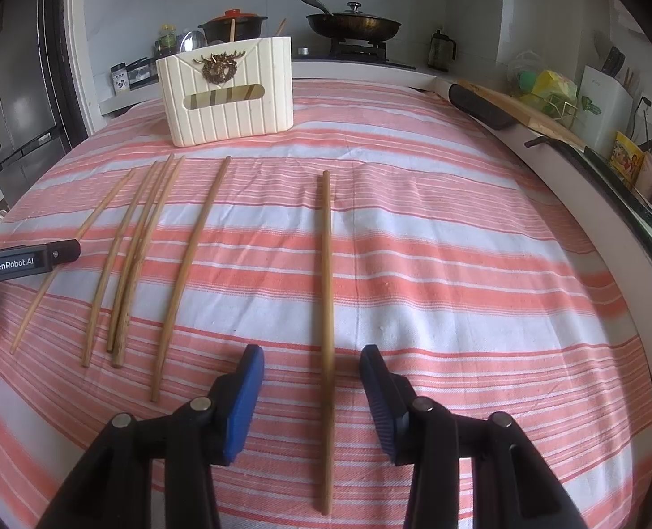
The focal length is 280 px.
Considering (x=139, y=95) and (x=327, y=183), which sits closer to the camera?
(x=327, y=183)

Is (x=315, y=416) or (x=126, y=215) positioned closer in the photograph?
(x=315, y=416)

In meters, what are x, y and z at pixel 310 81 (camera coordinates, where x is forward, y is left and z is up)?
(0.579, 0.031, 0.460)

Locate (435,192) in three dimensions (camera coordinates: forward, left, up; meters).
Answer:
(0.227, -0.098, 0.065)

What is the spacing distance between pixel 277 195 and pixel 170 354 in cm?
14.3

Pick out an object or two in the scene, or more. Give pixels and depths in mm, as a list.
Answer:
- lone chopstick (325, 327): 133 mm

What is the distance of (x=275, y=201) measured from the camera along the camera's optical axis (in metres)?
0.206

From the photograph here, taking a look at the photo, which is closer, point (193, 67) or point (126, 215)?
point (126, 215)

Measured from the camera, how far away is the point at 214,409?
68mm

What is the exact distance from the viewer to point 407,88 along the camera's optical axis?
0.582 meters

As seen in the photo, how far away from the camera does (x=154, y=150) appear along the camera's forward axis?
0.961 feet

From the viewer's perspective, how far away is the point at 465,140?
1.133 feet

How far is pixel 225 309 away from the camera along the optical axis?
13.8cm

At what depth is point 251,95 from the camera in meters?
0.266

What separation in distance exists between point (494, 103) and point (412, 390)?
498mm

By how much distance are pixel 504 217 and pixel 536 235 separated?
37 millimetres

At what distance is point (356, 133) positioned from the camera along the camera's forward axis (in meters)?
0.307

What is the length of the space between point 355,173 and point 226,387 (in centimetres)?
20.9
